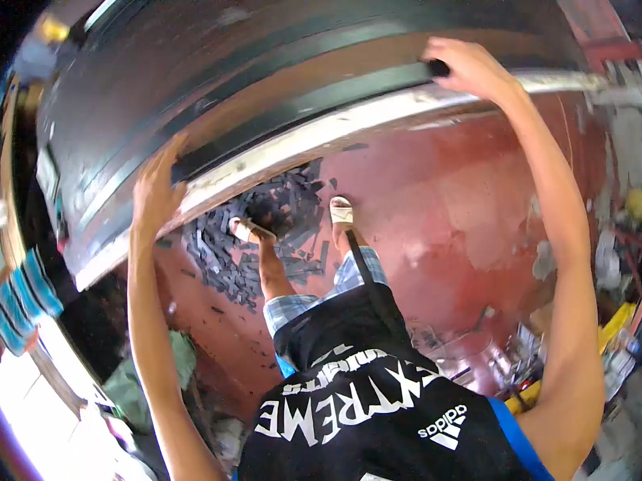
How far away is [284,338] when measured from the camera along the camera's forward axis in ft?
1.86

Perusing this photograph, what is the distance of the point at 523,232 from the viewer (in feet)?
3.90

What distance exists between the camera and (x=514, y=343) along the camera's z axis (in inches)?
53.97

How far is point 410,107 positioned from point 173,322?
1774mm

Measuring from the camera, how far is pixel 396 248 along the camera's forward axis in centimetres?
127.5

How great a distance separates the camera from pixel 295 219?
1.22 m

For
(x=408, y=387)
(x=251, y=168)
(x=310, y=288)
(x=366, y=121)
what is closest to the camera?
(x=408, y=387)

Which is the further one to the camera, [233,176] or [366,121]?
[233,176]

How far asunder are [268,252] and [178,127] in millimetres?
767

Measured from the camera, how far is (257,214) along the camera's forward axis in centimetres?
120.9

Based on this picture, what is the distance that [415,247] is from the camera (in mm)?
1257

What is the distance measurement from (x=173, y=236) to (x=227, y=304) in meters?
0.52

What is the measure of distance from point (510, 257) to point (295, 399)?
61.31 inches

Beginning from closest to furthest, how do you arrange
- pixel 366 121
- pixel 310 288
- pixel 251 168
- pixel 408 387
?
pixel 408 387, pixel 366 121, pixel 251 168, pixel 310 288

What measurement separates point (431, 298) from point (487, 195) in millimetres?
696

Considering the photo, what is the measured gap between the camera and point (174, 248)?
127.2 cm

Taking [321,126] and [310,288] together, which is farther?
[310,288]

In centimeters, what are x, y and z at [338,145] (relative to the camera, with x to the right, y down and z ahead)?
(7.7, -45.2, 111.0)

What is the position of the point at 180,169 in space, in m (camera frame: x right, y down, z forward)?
(-0.242, -0.118, 0.359)

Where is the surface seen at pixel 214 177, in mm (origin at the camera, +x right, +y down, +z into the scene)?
(-179, -104, 377)

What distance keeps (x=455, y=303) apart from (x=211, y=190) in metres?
1.49

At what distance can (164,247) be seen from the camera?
126.6 cm
